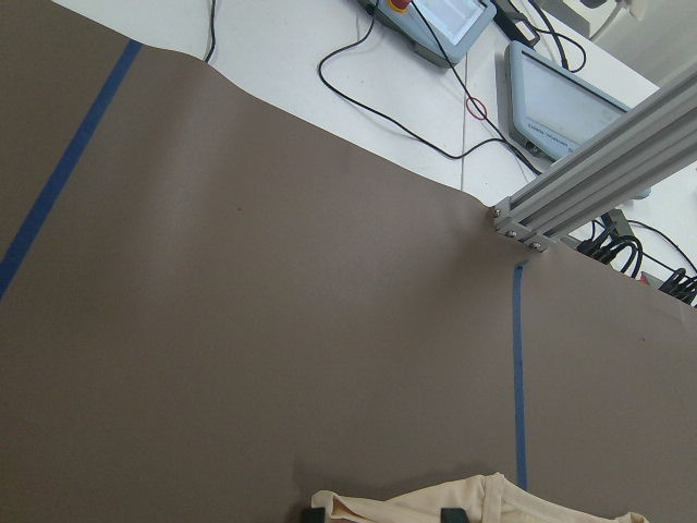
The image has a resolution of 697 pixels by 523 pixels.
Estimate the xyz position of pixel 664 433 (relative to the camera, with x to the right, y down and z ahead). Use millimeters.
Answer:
(321, 171, 513)

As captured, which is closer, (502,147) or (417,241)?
(417,241)

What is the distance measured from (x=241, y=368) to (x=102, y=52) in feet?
0.881

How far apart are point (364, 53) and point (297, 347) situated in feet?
1.646

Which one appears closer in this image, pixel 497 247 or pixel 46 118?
pixel 46 118

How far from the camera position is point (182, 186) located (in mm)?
377

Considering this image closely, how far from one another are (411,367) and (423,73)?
517 millimetres

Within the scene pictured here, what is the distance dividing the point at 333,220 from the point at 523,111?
1.659 feet

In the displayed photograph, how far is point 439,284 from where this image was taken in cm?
45.4

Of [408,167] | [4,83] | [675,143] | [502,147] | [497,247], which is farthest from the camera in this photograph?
[502,147]

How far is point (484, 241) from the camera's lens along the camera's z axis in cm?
50.5

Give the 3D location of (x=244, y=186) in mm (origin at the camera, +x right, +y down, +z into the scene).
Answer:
(-83, -62, 403)

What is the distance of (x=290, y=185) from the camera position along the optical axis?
42.4cm

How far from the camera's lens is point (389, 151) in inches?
25.82

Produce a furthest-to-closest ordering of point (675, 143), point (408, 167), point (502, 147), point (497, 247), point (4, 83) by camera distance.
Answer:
point (502, 147) → point (408, 167) → point (497, 247) → point (675, 143) → point (4, 83)

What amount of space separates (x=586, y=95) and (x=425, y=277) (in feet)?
2.234

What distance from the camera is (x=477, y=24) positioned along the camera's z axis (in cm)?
83.3

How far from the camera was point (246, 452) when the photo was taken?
12.58 inches

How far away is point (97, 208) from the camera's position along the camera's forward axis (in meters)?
0.341

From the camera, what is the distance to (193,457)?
305mm

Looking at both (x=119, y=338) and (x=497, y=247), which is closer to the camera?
(x=119, y=338)

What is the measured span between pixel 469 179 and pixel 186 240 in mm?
459

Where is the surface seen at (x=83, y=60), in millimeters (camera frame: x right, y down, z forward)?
(-201, -155, 382)
